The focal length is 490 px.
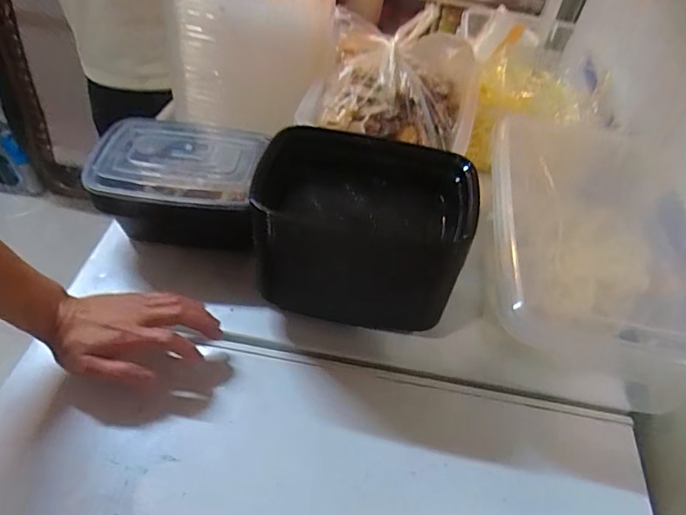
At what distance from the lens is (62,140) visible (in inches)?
68.44

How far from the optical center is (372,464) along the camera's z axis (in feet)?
1.532

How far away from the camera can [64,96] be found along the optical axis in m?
1.636

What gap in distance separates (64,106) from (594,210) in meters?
1.680

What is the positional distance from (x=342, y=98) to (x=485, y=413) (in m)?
0.392

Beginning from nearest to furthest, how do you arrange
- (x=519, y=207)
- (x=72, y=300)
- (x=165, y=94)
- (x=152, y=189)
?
(x=72, y=300), (x=152, y=189), (x=519, y=207), (x=165, y=94)

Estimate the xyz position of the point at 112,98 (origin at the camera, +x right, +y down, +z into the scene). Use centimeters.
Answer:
(-44.2, -30.4, 94.5)

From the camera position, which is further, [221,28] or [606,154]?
[606,154]

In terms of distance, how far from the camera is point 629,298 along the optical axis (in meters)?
0.609

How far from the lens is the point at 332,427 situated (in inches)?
19.27

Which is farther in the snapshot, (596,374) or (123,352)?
(596,374)

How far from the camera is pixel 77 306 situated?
0.483 meters

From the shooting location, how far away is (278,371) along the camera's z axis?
0.522 m

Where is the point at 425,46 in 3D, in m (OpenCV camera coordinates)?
(0.106, -0.268, 0.635)

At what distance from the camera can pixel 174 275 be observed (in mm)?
647

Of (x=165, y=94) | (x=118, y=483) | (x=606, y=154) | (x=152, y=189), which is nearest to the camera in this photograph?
(x=118, y=483)

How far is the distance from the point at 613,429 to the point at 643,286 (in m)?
0.196

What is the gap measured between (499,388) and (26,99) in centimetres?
182.2

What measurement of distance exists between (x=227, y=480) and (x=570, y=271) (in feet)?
1.509

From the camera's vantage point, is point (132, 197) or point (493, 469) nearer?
point (493, 469)

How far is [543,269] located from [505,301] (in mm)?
160

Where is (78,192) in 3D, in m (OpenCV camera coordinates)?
(-1.025, -0.250, 1.899)

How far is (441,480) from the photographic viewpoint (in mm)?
463
